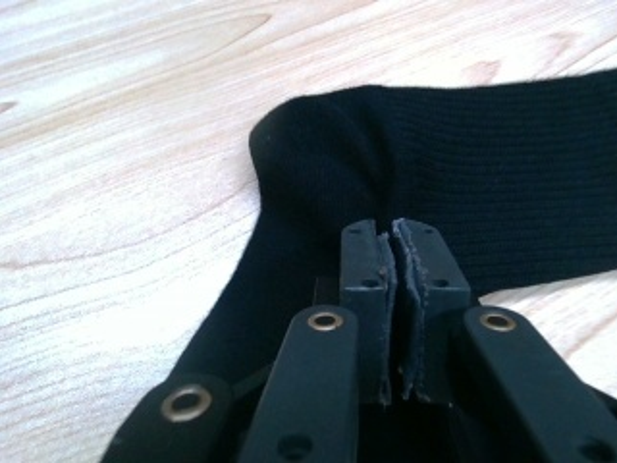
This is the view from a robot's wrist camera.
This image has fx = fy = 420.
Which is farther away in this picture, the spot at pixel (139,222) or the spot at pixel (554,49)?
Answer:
The spot at pixel (554,49)
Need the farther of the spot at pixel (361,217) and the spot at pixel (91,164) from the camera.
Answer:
The spot at pixel (91,164)
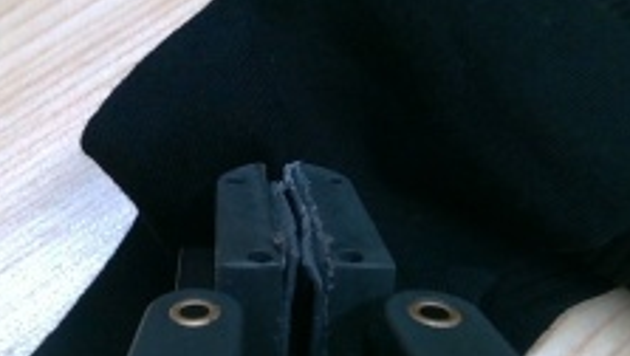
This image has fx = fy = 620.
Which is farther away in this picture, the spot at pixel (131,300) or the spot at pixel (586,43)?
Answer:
The spot at pixel (586,43)
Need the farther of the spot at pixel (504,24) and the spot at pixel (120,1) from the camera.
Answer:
The spot at pixel (120,1)
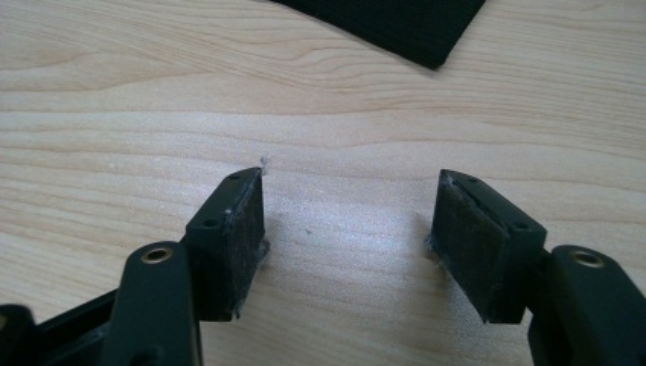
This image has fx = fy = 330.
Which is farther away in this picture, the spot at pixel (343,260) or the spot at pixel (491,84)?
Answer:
The spot at pixel (491,84)
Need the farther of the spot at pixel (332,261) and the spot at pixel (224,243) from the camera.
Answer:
The spot at pixel (332,261)
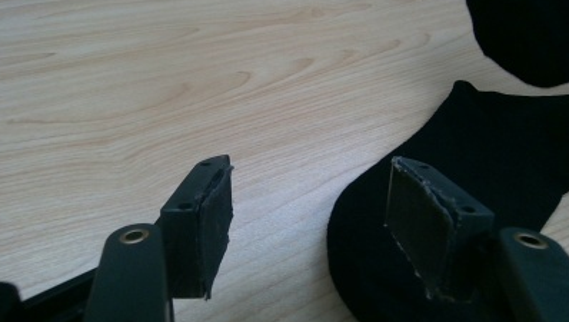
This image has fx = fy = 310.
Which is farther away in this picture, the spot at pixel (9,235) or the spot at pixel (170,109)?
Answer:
The spot at pixel (170,109)
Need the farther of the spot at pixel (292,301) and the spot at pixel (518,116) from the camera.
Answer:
The spot at pixel (518,116)
